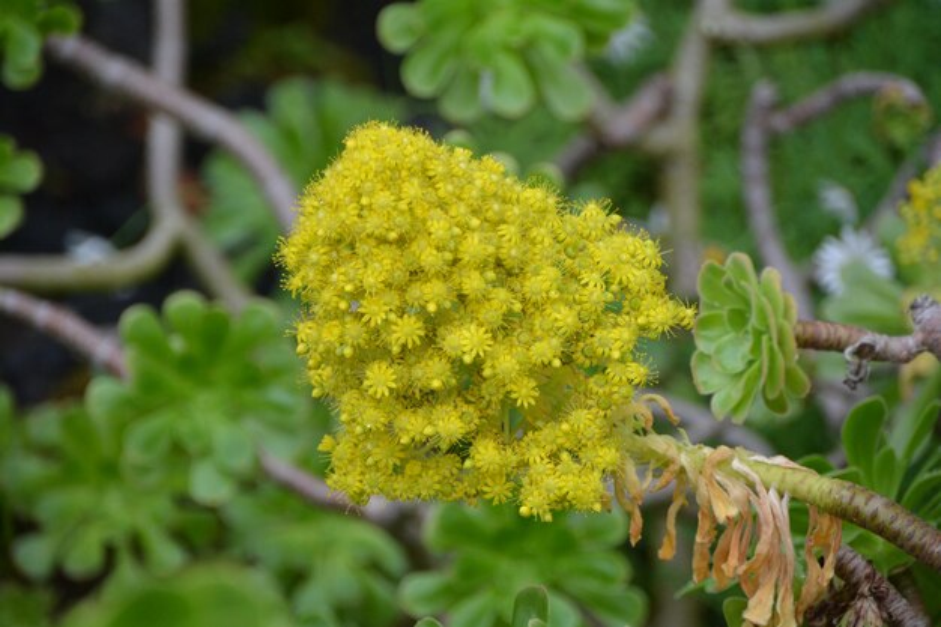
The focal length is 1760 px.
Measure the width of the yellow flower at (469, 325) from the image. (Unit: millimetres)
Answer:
Approximately 126 millimetres.
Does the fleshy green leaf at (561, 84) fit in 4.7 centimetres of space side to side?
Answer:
Yes.
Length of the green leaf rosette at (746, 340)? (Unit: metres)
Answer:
Approximately 0.058 metres.
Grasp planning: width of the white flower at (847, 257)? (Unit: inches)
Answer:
Approximately 1.5 inches.
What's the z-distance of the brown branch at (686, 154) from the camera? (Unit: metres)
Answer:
Approximately 0.996 metres.
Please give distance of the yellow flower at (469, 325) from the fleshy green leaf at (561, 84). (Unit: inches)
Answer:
Approximately 11.9 inches.
